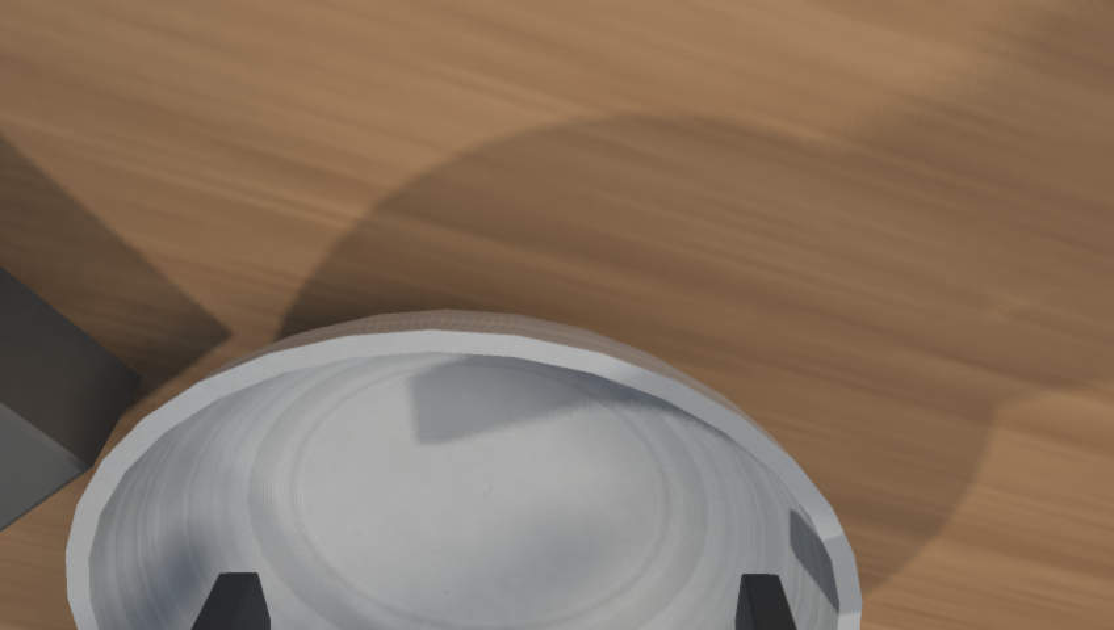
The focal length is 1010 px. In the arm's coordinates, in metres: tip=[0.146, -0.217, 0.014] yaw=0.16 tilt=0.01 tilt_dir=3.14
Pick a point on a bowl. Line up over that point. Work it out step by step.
Bowl: pixel (455, 490)
Going straight down, the gripper lands at: (511, 461)
Offset right in the image ≈ -0.009 m
Offset up in the image ≈ -0.007 m
Image right, in the arm's axes = (cos(yaw), sin(yaw)) = (cos(0.16), sin(0.16)) = (0.987, 0.159)
Image up, in the arm's axes = (-sin(yaw), cos(yaw)) = (-0.159, 0.987)
Move = offset right × image right + offset up × image up = -0.009 × (0.987, 0.159) + (-0.007) × (-0.159, 0.987) = (-0.008, -0.008) m
Target = tip + move = (0.146, -0.217) + (-0.008, -0.008) = (0.138, -0.225) m
Distance to move = √((-0.008)² + (-0.008)²) = 0.011 m
Already lined up (within 0.02 m)? 0.011 < 0.02, so yes
